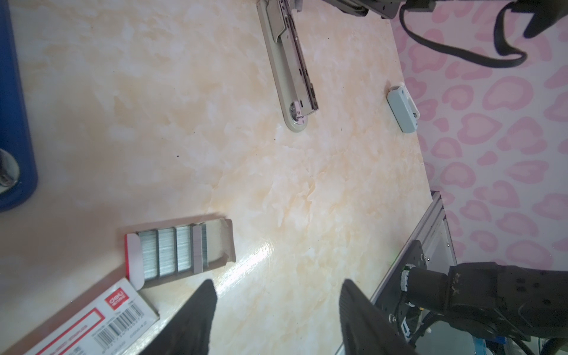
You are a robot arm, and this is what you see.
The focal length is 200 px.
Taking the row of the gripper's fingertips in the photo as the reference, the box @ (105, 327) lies below it.
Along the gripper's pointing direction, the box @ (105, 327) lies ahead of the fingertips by 0.015 m.
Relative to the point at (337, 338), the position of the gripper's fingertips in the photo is higher.
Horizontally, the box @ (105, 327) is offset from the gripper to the left.
